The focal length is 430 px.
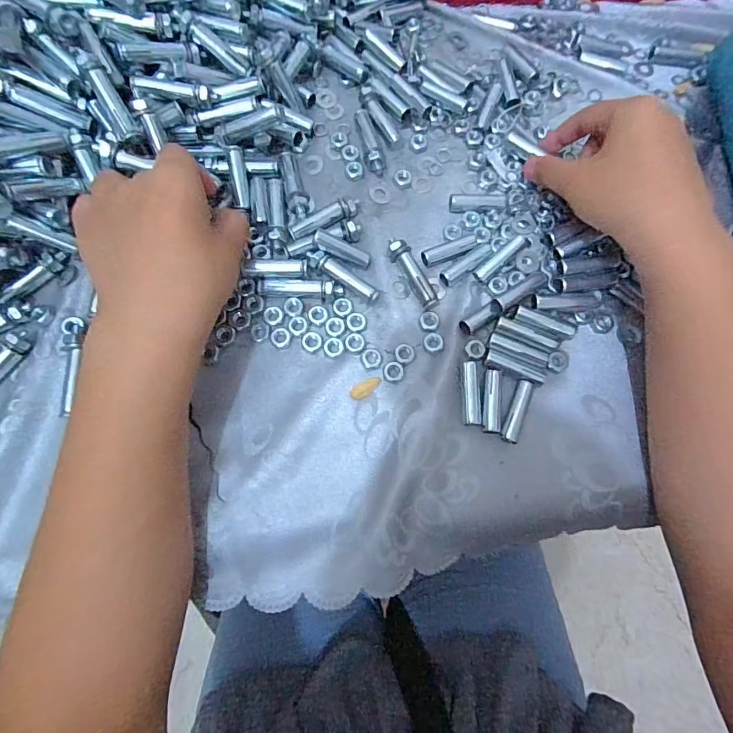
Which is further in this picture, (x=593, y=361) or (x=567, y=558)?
(x=567, y=558)

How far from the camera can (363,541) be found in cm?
25.3

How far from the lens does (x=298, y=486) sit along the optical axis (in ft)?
0.86

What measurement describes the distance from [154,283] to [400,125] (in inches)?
9.14

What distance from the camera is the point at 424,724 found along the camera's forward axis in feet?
1.15

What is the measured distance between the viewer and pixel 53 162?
273mm

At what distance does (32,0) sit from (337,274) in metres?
0.24

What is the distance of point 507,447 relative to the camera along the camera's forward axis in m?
0.27

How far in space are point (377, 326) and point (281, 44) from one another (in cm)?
22.8

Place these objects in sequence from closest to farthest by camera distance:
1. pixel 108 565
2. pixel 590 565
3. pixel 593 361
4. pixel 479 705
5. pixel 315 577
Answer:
pixel 108 565
pixel 315 577
pixel 593 361
pixel 479 705
pixel 590 565

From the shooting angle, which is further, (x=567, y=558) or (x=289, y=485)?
(x=567, y=558)

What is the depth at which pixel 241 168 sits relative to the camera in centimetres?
29.6

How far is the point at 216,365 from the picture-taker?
0.28 metres

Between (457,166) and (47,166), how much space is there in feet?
0.90

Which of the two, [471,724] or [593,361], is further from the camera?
[471,724]

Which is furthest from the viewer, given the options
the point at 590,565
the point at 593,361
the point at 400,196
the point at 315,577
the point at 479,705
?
the point at 590,565

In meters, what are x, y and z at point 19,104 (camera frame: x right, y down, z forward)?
(-0.213, -0.161, 0.265)

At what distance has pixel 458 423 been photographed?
0.27 meters

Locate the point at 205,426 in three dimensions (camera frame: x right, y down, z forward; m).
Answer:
(-0.098, 0.036, 0.266)

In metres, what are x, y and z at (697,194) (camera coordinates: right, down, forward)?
(0.181, -0.094, 0.233)

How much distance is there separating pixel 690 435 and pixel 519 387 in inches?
3.65

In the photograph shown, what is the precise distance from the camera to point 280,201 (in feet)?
0.98

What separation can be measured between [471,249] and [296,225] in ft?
0.40
